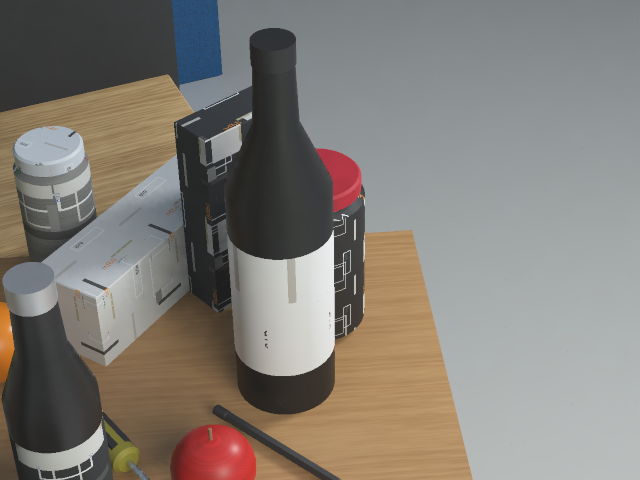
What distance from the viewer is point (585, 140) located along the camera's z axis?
2.742 metres

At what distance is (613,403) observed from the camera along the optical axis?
2.144 meters

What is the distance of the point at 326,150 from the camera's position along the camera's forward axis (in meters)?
1.041

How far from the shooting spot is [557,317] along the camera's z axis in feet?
7.579

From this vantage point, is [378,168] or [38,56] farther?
[378,168]

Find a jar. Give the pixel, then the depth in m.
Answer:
[52, 188], 1.070 m

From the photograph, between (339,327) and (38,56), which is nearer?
(339,327)

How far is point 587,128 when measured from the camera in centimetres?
277.7

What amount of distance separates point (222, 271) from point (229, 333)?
51 mm

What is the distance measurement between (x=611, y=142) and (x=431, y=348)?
1.761m

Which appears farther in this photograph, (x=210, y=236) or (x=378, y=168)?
(x=378, y=168)

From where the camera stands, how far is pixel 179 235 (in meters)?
1.091

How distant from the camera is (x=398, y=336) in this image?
108.4 centimetres

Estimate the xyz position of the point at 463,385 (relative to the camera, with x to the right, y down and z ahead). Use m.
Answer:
(0.233, 0.237, 2.181)

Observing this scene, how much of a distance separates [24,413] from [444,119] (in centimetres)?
207.4

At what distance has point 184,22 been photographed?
112.16 inches

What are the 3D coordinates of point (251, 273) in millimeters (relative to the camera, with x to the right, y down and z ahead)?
(-48, 23, 939)

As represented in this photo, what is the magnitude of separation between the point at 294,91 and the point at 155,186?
0.286m
